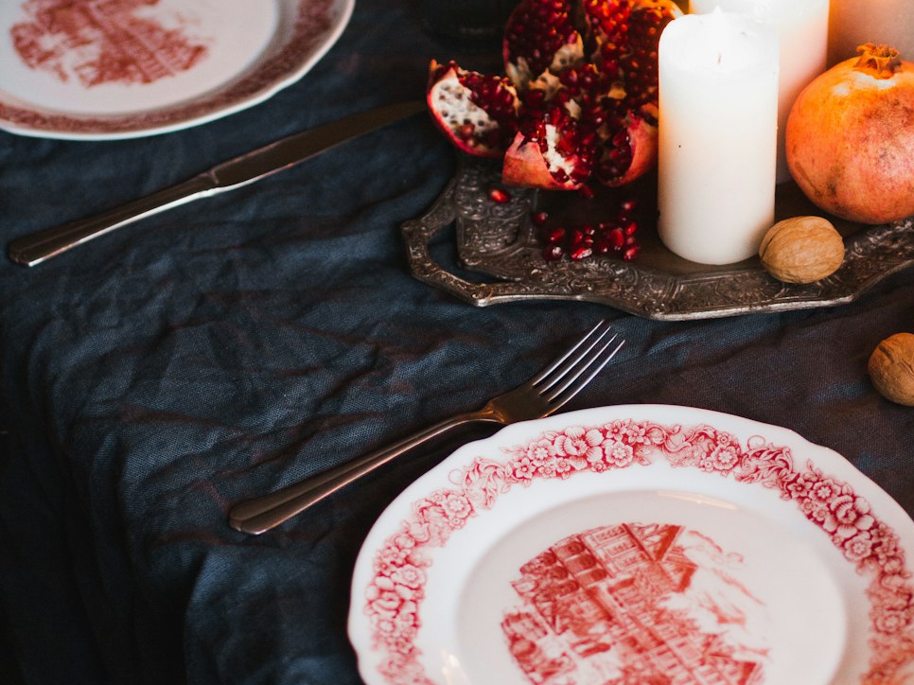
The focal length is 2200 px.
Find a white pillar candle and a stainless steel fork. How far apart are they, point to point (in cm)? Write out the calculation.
White pillar candle: at (717, 137), depth ≈ 95.1 cm
Stainless steel fork: at (490, 412), depth ≈ 93.3 cm
Difference across the image ≈ 15.1 cm
Depth difference = 95.1 - 93.3 = 1.8 cm
Total distance = √(difference across the image² + depth difference²) = √(15.1² + 1.8²) = 15.2 cm
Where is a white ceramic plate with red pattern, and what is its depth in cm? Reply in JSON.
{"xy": [648, 612], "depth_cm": 85.7}
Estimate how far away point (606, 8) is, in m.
1.026
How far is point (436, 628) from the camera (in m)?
0.854
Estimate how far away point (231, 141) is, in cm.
111.4
